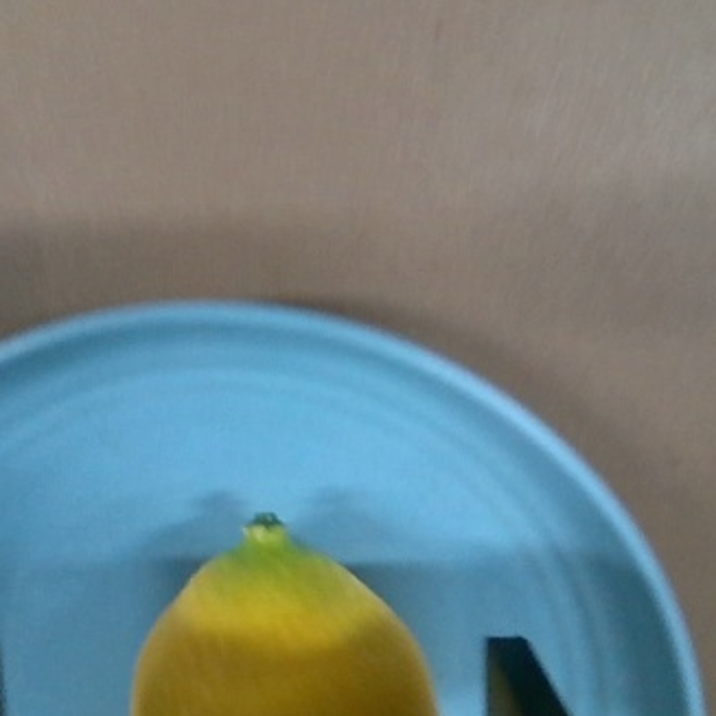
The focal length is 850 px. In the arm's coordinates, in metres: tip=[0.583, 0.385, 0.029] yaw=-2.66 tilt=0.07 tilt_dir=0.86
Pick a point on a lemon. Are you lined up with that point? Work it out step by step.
Lemon: at (285, 714)
Spot straight below the gripper: (245, 653)
Offset right in the image ≈ 0.010 m
Offset up in the image ≈ -0.001 m
Image right, in the arm's axes = (cos(yaw), sin(yaw)) = (cos(-2.66), sin(-2.66)) = (-0.886, -0.463)
Image up, in the arm's axes = (-sin(yaw), cos(yaw)) = (0.463, -0.886)
Move = offset right * image right + offset up * image up = 0.010 * (-0.886, -0.463) + (-0.001) * (0.463, -0.886) = (-0.009, -0.004) m
Goal = tip + move = (0.583, 0.385) + (-0.009, -0.004) = (0.574, 0.381) m
Length of the move = sqrt((-0.009)^2 + (-0.004)^2) = 0.010 m
Lined up (within 0.02 m)? 0.010 < 0.02, so yes
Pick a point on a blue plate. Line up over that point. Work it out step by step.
Blue plate: at (33, 474)
Spot straight below the gripper: (245, 653)
Offset right in the image ≈ -0.051 m
Offset up in the image ≈ 0.027 m
Image right, in the arm's axes = (cos(yaw), sin(yaw)) = (cos(-2.66), sin(-2.66)) = (-0.886, -0.463)
Image up, in the arm's axes = (-sin(yaw), cos(yaw)) = (0.463, -0.886)
Move = offset right * image right + offset up * image up = -0.051 * (-0.886, -0.463) + 0.027 * (0.463, -0.886) = (0.058, 0.000) m
Goal = tip + move = (0.583, 0.385) + (0.058, 0.000) = (0.641, 0.385) m
Length of the move = sqrt(0.058^2 + 0.000^2) = 0.058 m
Lined up before the move (within 0.02 m)? 0.058 >= 0.02, so no
